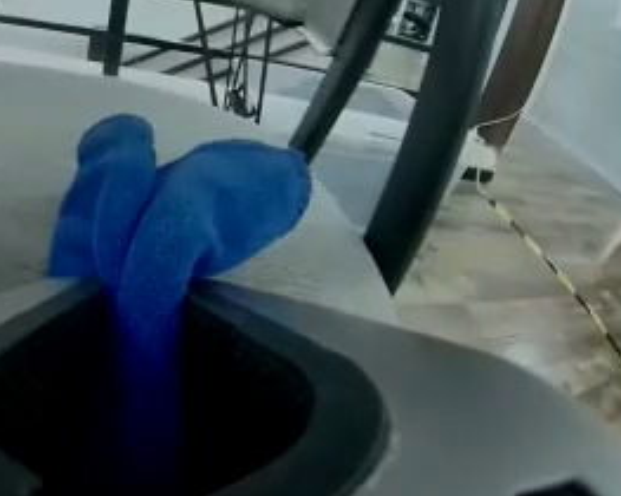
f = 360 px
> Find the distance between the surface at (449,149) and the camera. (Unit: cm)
20.0 cm
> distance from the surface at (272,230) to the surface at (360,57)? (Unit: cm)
20.5 cm
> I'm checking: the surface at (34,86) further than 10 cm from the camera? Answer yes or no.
yes
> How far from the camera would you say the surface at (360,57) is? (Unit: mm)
269 mm
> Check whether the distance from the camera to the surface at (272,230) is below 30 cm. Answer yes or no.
yes
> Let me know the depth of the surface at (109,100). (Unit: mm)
231 mm
